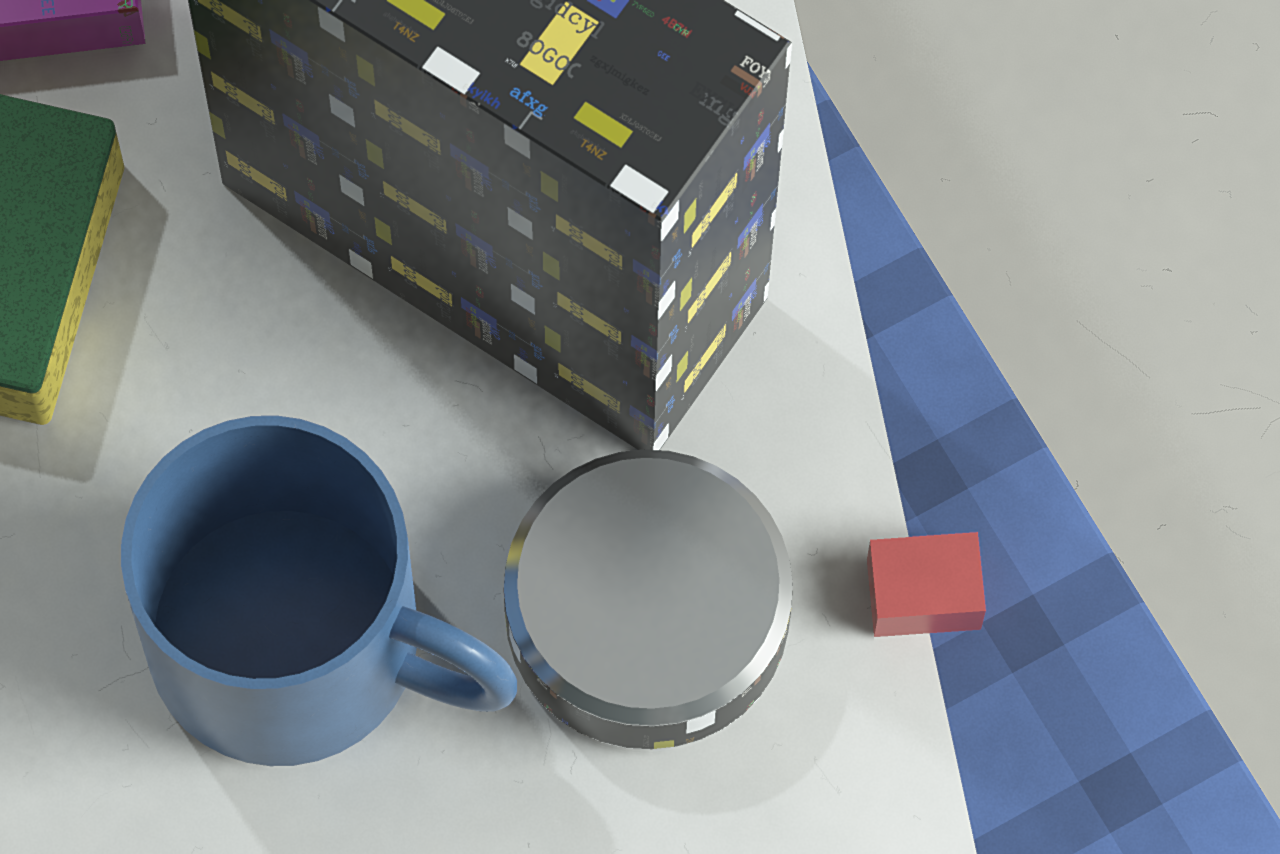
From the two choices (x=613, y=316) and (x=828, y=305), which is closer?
(x=613, y=316)

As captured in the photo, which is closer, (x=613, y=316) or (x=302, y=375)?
(x=613, y=316)

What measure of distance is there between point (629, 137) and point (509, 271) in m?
0.118

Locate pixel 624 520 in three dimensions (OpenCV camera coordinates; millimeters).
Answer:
(-5, 28, 1472)

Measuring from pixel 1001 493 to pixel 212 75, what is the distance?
270 millimetres

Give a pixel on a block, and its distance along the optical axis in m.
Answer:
(926,584), 1.482 m

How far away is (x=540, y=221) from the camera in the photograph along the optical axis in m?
1.387

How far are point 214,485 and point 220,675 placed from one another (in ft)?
0.267

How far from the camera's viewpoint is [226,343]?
1.526 meters

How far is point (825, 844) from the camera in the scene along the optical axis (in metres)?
1.476

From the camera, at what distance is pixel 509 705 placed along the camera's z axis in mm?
1489

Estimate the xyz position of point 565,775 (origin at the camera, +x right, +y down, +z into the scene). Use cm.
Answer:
(-2.2, 10.3, 148.2)

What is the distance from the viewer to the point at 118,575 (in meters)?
1.501

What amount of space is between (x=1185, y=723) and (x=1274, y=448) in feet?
2.993

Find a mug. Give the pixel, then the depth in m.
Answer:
(286,595), 1.496 m

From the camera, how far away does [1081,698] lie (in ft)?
4.895

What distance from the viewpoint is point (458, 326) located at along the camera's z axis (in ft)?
4.983

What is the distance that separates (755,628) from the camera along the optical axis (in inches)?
57.53
